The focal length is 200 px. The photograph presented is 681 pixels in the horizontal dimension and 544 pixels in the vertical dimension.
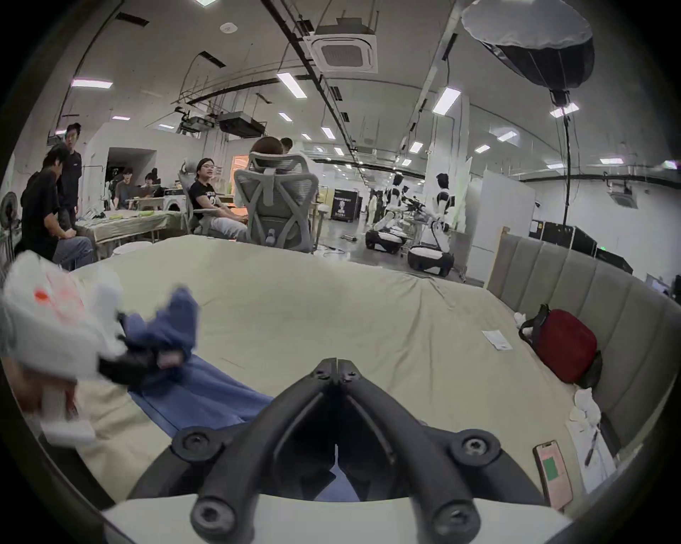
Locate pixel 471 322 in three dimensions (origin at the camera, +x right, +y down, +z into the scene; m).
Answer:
(0.450, 0.173, 0.586)

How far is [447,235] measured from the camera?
9.188 feet

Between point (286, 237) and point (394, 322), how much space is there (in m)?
0.968

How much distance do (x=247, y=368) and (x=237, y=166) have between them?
798.4cm

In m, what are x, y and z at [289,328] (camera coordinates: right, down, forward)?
(-0.119, 0.133, 0.455)

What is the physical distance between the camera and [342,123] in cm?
620.3

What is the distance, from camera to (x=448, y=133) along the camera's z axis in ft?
14.460

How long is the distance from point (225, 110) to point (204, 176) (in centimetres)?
668.7

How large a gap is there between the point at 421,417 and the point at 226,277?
70.2cm

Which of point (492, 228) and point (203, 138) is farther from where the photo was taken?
point (203, 138)

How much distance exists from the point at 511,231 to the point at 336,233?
12.571 feet

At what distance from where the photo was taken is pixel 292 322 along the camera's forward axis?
47.8cm

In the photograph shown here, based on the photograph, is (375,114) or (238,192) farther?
(375,114)

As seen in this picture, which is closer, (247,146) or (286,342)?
(286,342)

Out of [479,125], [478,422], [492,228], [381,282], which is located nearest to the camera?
[478,422]

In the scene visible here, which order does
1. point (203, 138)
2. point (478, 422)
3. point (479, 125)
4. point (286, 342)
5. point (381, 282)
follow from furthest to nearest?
point (203, 138)
point (479, 125)
point (381, 282)
point (286, 342)
point (478, 422)

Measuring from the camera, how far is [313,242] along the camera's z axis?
1532 millimetres

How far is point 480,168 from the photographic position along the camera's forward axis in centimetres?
535.7

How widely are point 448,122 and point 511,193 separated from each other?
3885 mm

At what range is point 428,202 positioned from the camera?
2755mm

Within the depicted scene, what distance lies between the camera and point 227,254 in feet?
2.954

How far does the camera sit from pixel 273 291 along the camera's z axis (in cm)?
61.9

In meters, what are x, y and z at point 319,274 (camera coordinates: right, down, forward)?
(-0.088, 0.008, 0.828)
